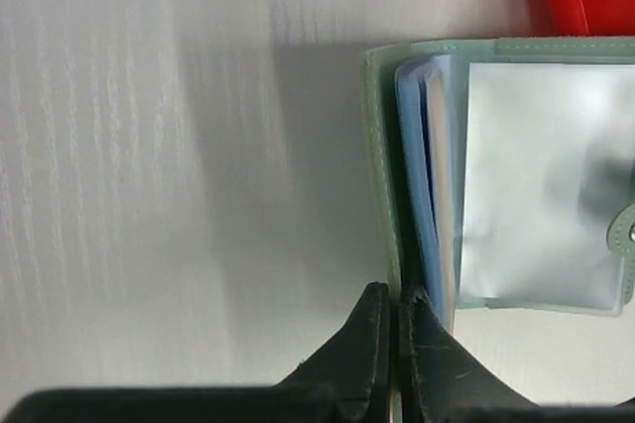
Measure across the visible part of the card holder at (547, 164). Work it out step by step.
Real size ≈ 8.8 cm
Edge pixels: (521, 38), (545, 307)
Size in the image = sqrt((545 - 521)^2 + (307 - 38)^2) = 270 px
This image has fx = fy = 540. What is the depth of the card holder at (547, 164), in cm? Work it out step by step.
Depth = focal length * real size / size in the image = 540 * 8.8 / 270 = 17.6 cm
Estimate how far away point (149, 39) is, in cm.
13.7
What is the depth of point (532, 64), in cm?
15.9
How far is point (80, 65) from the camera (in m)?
0.131
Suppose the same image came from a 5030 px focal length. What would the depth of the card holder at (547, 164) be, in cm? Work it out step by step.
Depth = focal length * real size / size in the image = 5030 * 8.8 / 270 = 163.9 cm
